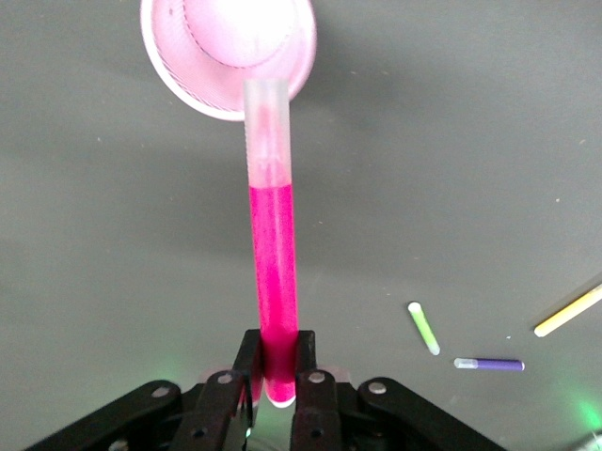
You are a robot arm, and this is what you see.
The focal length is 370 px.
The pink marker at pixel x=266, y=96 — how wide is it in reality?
1.5 centimeters
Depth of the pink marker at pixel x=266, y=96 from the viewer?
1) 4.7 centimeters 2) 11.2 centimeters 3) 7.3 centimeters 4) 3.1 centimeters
2
